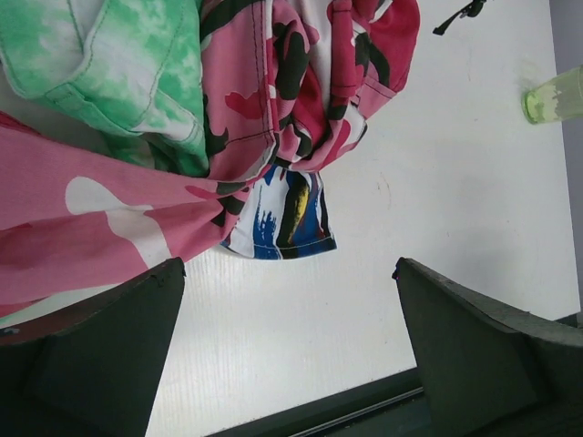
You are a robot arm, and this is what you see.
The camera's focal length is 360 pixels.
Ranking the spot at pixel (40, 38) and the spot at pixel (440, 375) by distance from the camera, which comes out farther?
the spot at pixel (40, 38)
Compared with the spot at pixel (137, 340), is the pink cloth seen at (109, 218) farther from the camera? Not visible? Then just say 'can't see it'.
yep
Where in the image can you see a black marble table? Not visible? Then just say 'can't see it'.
can't see it
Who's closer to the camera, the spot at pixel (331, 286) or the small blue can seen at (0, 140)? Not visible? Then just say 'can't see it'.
can't see it
